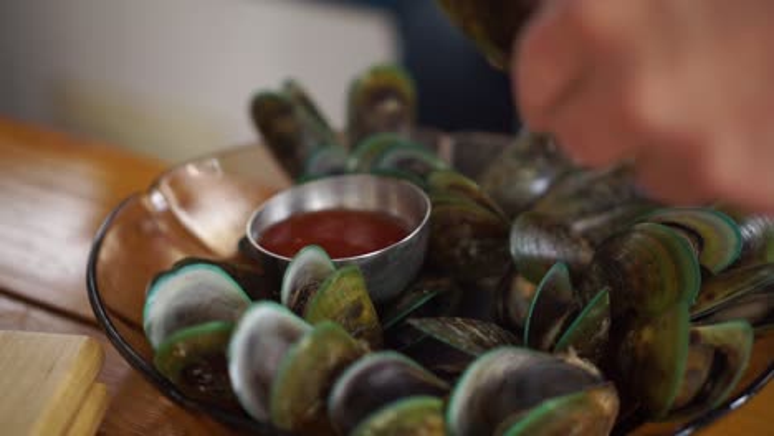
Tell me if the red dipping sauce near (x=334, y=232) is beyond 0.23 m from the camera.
yep
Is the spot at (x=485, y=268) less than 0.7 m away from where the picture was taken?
yep
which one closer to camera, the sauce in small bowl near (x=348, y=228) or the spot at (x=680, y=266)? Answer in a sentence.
In the comparison between the sauce in small bowl near (x=348, y=228) and the spot at (x=680, y=266), the closer to the camera is the spot at (x=680, y=266).
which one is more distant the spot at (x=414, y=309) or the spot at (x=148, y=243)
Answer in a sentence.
In terms of distance to the camera, between the spot at (x=414, y=309) and the spot at (x=148, y=243) the larger belongs to the spot at (x=148, y=243).
